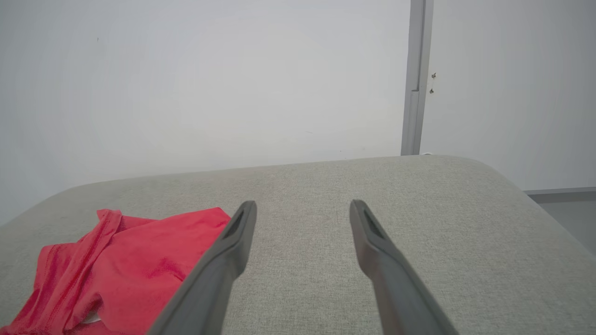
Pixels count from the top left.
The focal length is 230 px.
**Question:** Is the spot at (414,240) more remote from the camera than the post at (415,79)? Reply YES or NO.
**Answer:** NO

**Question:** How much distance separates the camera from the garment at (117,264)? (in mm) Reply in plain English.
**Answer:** Approximately 234 mm.

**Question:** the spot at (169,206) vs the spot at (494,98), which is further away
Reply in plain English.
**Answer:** The spot at (494,98), I'd say.

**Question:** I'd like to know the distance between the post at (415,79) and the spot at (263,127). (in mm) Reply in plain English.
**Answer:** Roughly 430 mm in a straight line.

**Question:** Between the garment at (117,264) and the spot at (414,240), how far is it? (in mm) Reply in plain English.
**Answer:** roughly 326 mm

